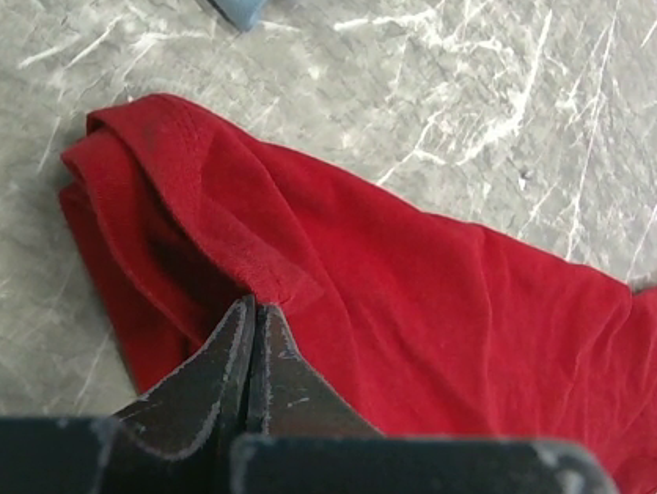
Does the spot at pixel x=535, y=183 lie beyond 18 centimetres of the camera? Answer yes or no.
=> yes
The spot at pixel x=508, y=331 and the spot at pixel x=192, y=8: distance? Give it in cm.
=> 28.2
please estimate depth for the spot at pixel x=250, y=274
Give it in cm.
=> 20.2
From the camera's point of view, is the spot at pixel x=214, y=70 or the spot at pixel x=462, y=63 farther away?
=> spot at pixel x=462, y=63
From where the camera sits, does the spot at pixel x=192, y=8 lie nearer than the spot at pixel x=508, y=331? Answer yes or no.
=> yes
